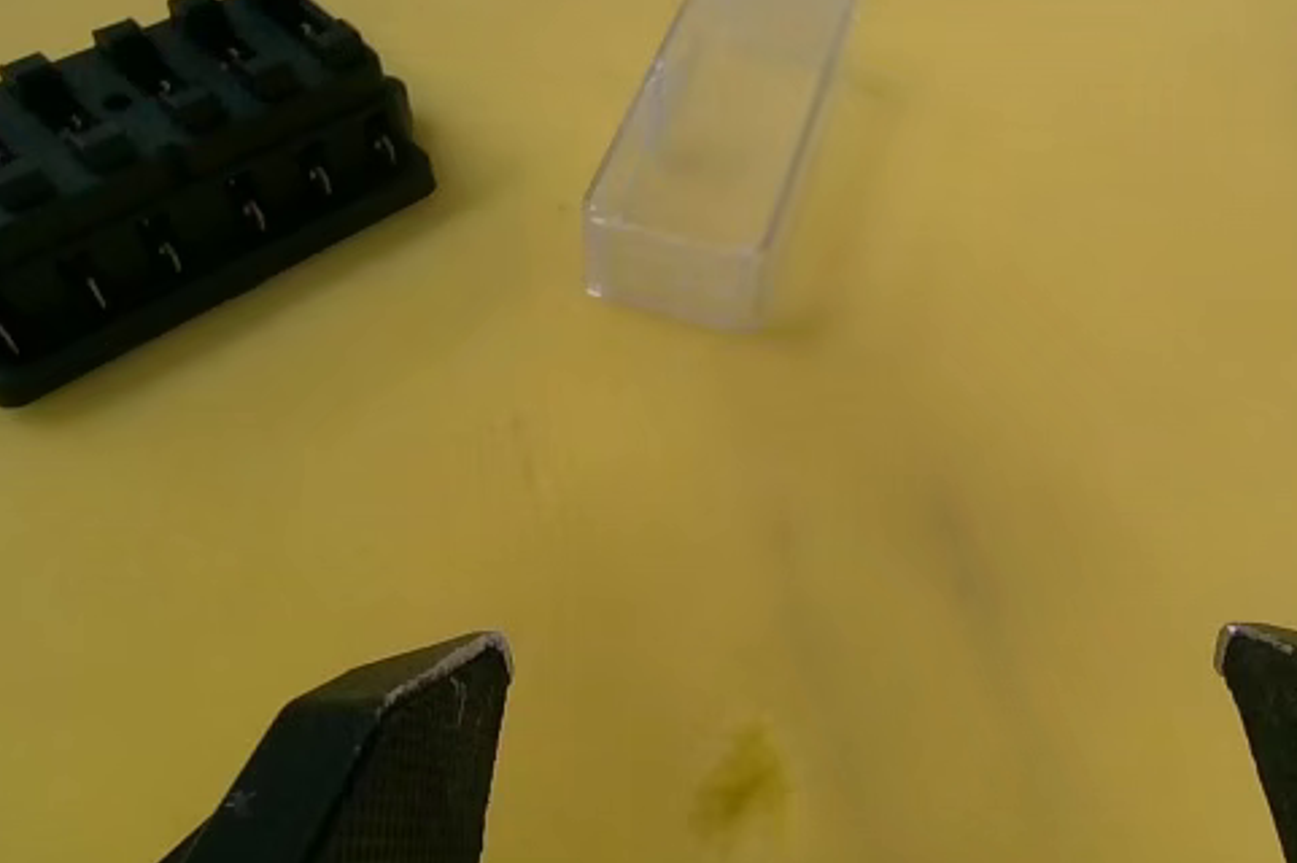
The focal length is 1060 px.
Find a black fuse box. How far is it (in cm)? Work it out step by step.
Pixel: (117, 187)
Edge pixels: (91, 51), (193, 318)
Span in pixels = √((193 - 91)² + (318 - 51)²) = 286 px
Physical span ≈ 5.2 cm
Depth = focal length × physical span / span in pixels = 1060 × 5.2 / 286 = 19.3 cm
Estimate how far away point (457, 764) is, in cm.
8.8
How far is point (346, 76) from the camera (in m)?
0.20
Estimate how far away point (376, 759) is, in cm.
7.0
